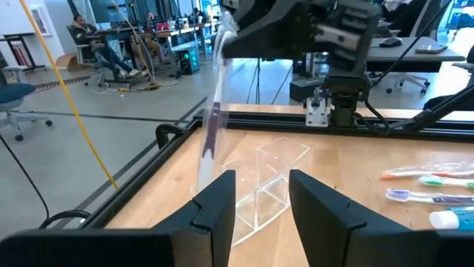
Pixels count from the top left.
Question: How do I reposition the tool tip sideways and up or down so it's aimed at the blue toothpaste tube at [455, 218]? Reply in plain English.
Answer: The gripper is lined up with the blue toothpaste tube at [455, 218] once it moves 0.267 m right and 0.148 m down.

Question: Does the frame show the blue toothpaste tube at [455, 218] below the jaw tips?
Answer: Yes.

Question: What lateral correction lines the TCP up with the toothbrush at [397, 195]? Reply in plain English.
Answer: Seen from the wrist camera, the toothbrush at [397, 195] is offset from the fingertips by 0.229 m right.

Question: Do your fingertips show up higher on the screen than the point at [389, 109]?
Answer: No.

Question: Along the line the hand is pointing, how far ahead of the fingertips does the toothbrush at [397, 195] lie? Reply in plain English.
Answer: The gripper's remaining advance to be level with the toothbrush at [397, 195] is 0.212 m.

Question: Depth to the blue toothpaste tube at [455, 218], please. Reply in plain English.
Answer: As far as I can tell, the blue toothpaste tube at [455, 218] is 0.305 m from the camera.

